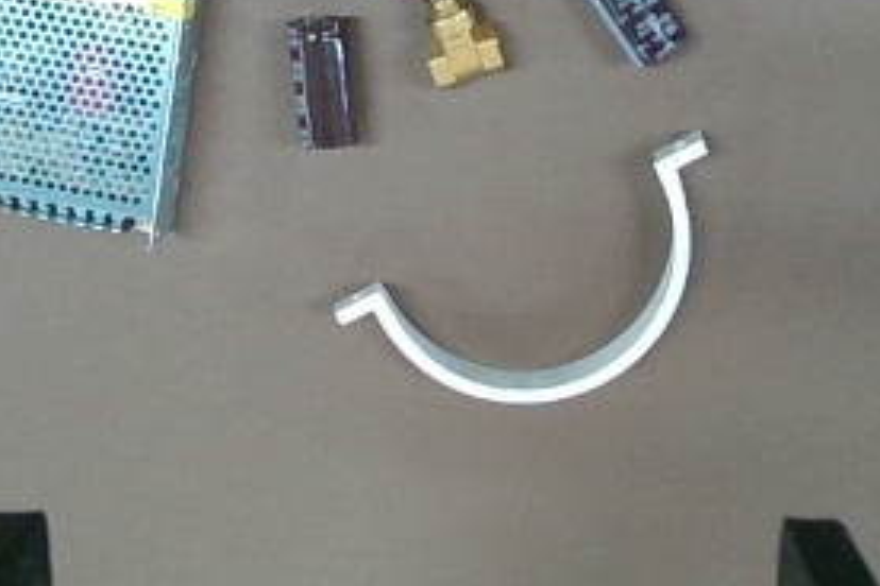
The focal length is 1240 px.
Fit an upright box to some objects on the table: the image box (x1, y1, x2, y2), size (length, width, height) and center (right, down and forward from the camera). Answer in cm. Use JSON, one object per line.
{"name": "white curved handle", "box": [335, 131, 708, 404], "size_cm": [19.5, 9.7, 2.2], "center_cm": [5.7, 0.1, 62.0]}

